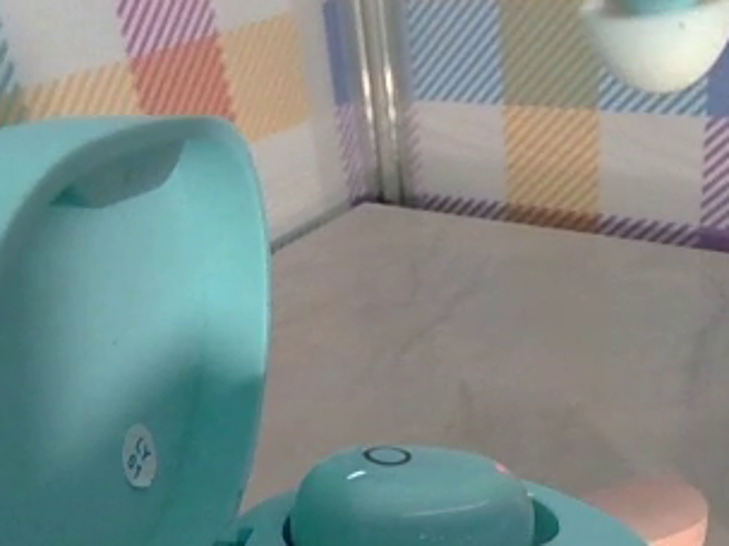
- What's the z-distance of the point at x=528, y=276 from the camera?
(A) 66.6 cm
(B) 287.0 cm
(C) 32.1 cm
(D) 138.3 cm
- (A)
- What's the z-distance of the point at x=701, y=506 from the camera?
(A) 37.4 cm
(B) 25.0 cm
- (A)
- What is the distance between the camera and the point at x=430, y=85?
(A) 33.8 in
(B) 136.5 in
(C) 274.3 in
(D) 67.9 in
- (A)
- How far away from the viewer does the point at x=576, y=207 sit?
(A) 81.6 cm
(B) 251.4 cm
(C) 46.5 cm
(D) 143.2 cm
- (A)
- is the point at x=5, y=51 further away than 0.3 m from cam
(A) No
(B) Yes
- (B)
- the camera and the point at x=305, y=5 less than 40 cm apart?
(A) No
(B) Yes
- (A)
